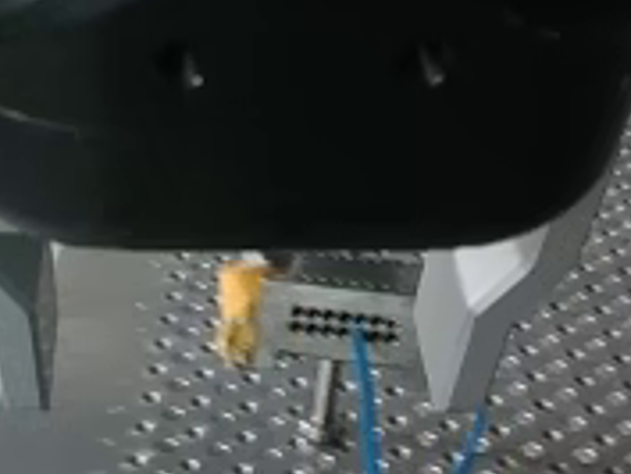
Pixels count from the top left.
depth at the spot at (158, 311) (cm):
49.6
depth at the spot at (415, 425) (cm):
44.1
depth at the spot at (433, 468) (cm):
42.1
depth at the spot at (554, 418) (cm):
45.6
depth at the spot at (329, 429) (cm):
42.6
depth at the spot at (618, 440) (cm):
44.8
